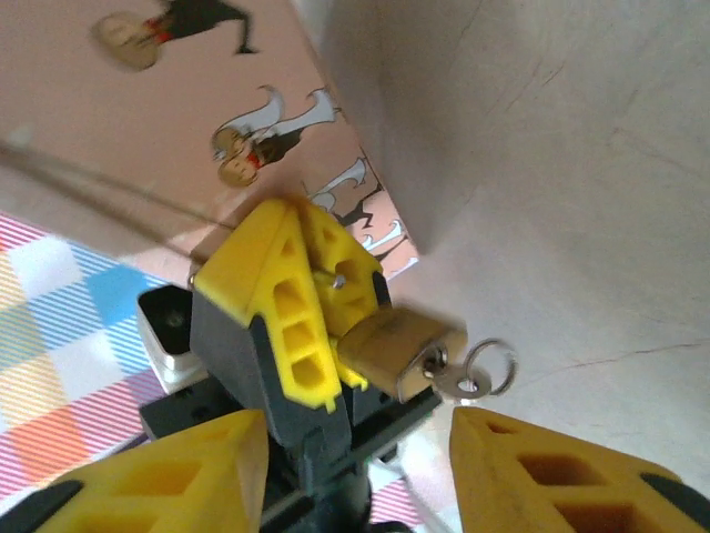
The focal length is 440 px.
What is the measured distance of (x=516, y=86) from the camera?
0.456 ft

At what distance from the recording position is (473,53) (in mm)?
152

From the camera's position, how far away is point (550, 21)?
0.118 meters

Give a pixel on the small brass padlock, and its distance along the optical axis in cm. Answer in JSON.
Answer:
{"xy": [395, 347], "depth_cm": 11.8}

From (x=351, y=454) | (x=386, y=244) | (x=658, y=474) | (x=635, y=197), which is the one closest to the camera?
(x=658, y=474)

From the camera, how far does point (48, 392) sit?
671mm

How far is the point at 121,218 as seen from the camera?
4.64 inches

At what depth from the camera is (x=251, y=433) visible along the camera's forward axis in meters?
0.082

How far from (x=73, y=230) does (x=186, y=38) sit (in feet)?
0.191

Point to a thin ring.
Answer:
(495, 366)

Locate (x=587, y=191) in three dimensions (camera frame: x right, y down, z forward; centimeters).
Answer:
(7.1, -2.3, 13.0)

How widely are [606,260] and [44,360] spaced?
79.2 centimetres

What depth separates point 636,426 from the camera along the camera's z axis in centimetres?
15.2

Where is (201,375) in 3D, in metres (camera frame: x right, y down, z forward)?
(-0.067, 0.049, 0.197)

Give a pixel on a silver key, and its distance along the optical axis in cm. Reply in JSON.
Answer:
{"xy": [458, 381], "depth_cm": 11.0}

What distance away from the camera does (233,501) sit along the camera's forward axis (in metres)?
0.071

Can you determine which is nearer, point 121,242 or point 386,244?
point 121,242

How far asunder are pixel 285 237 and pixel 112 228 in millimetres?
47

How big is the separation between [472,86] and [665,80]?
7.2 cm

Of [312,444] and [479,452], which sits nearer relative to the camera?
[479,452]
